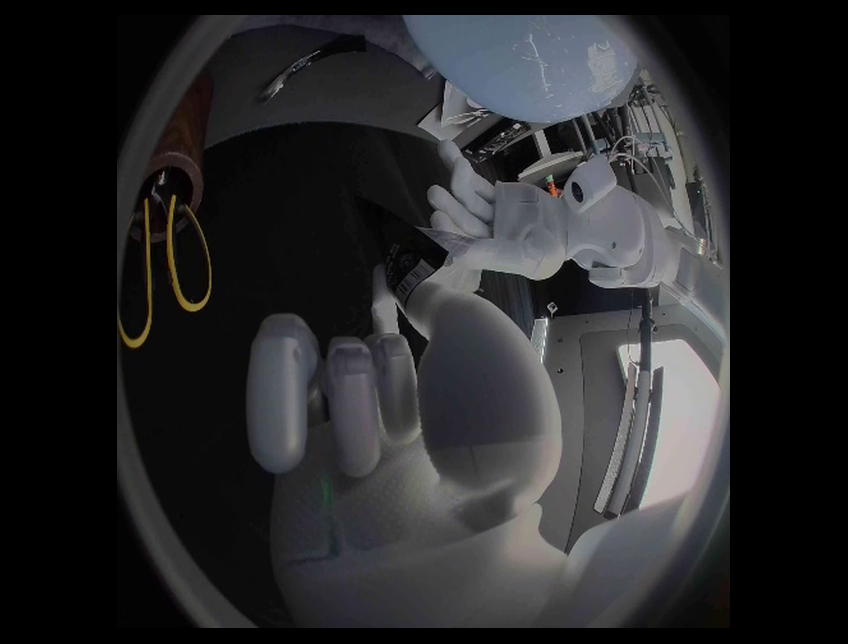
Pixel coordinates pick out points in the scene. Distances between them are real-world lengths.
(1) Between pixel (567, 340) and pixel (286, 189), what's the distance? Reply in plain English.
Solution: Approximately 286 centimetres.
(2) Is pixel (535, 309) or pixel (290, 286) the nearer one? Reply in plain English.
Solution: Pixel (290, 286), I think.
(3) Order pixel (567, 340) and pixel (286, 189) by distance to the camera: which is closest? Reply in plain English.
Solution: pixel (286, 189)
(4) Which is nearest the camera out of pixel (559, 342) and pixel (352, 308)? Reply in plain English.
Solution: Pixel (352, 308) is in front.
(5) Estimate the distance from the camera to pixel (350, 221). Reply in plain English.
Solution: That's 51 centimetres.
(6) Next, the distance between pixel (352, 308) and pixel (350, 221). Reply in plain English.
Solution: Close to 24 centimetres.
